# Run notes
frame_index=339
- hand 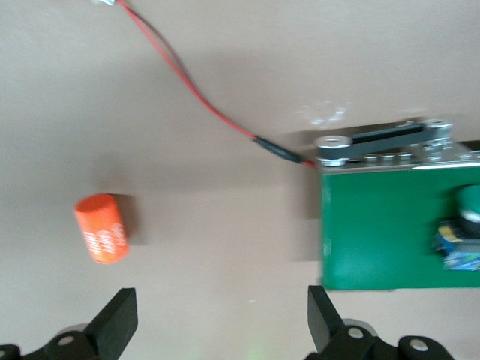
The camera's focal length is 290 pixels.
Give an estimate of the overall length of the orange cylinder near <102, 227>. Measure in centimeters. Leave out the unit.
9.2
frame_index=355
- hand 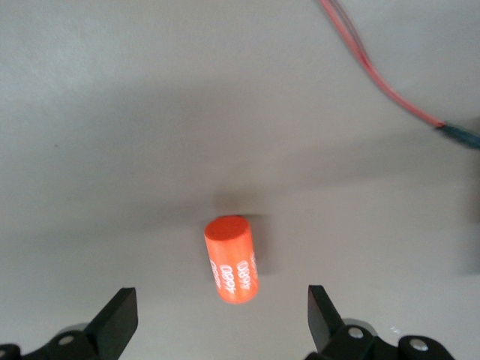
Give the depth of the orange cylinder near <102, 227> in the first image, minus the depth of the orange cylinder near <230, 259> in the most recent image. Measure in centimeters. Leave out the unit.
7.7
